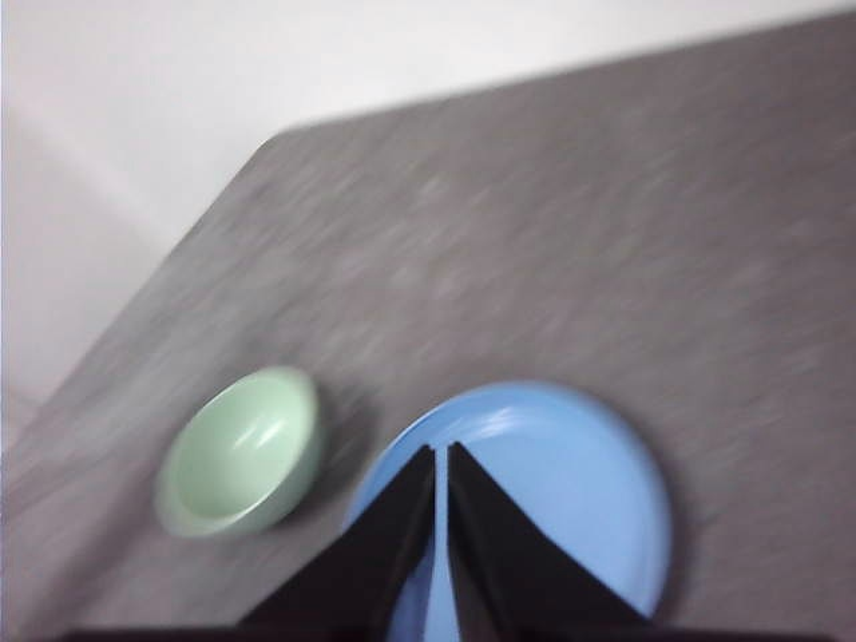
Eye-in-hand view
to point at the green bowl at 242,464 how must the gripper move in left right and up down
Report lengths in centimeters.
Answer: left by 16.8, then down by 23.2
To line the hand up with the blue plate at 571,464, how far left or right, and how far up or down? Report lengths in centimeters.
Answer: right by 8.3, then down by 15.0
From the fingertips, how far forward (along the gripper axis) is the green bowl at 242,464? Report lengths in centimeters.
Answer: 33.4
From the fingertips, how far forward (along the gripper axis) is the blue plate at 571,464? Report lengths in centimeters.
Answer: 21.5
